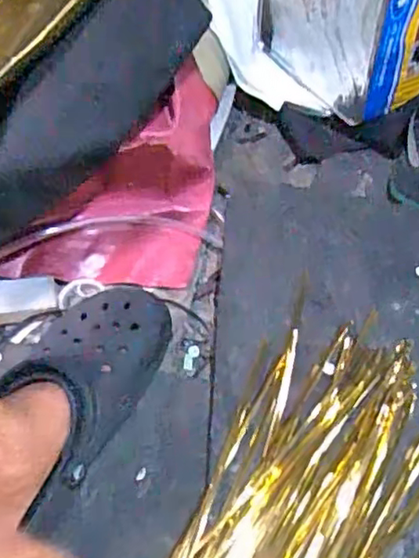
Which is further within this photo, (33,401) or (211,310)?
(211,310)

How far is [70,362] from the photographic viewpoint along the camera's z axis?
546 mm

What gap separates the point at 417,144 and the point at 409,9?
0.16m

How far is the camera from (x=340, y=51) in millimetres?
777

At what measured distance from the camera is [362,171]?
743mm

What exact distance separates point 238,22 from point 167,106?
23.1cm

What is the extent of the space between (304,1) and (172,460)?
0.58 m

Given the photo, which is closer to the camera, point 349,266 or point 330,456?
point 330,456

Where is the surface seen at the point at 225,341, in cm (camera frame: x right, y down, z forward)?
(1.7, 6.0, 59.8)

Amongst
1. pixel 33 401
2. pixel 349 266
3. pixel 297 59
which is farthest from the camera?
pixel 297 59

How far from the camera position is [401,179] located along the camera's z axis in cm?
72.2

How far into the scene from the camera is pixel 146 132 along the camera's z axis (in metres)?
0.69

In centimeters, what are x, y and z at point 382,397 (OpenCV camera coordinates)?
(15.8, 10.8, 55.2)

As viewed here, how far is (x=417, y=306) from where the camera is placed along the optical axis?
614 mm

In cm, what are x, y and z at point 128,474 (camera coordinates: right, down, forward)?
(-6.8, 16.5, 52.9)

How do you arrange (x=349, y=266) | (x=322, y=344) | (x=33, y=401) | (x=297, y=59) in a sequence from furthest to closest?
(x=297, y=59)
(x=349, y=266)
(x=322, y=344)
(x=33, y=401)

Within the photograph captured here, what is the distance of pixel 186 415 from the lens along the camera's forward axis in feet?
1.82

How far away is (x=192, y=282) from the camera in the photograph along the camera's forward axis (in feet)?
2.12

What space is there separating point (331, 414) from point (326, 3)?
1.631ft

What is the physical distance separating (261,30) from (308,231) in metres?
0.34

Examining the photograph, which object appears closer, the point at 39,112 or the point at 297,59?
the point at 39,112

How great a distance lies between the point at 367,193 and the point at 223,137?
20.6cm

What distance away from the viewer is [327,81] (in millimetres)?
822
